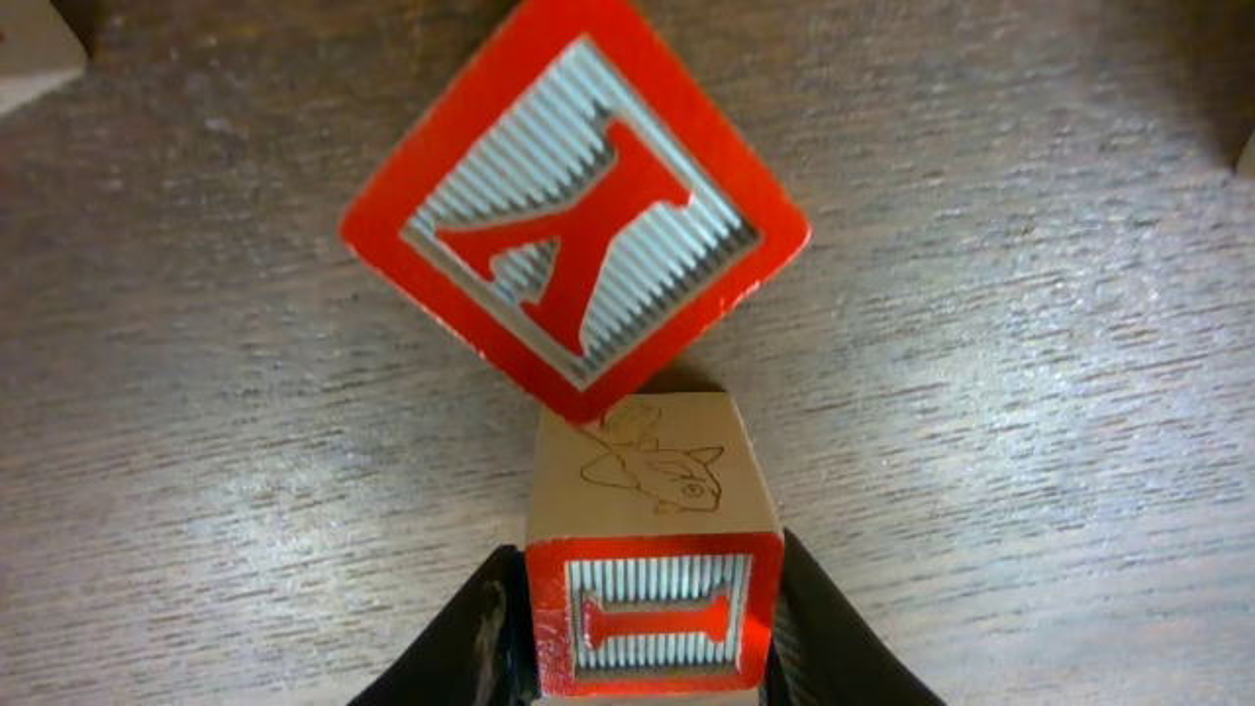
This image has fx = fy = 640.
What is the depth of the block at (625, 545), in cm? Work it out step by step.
True size ≈ 2.9 cm
Edge pixels: (526, 548), (780, 541)
Size in pixels = √((780 − 526)² + (548 − 541)²) = 254 px
Distance from the camera = focal length × true size ÷ size in pixels = 640 × 2.9 ÷ 254 = 7.3 cm
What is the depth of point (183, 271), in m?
0.086
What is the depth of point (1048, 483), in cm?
11.3
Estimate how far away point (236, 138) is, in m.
0.078
